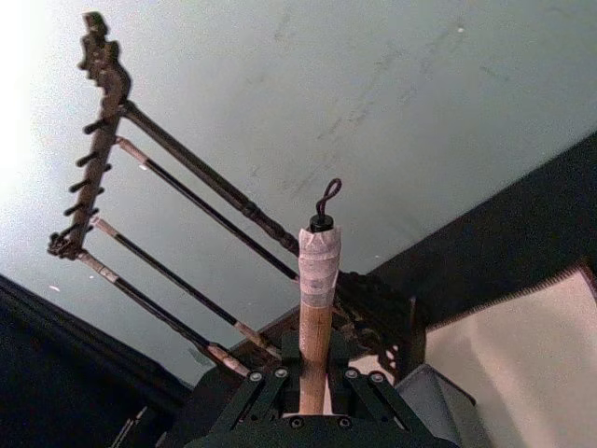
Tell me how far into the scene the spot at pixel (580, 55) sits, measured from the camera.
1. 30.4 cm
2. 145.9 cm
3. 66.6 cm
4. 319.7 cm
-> 1
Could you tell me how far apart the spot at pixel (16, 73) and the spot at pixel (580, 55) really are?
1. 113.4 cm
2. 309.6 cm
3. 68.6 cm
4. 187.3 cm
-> 3
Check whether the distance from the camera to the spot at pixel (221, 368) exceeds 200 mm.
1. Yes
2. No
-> 1
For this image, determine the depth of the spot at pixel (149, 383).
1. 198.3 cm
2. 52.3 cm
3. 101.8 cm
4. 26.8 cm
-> 3
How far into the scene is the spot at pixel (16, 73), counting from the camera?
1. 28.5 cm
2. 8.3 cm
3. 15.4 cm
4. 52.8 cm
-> 4
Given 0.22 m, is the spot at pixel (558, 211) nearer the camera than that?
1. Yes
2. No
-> 2
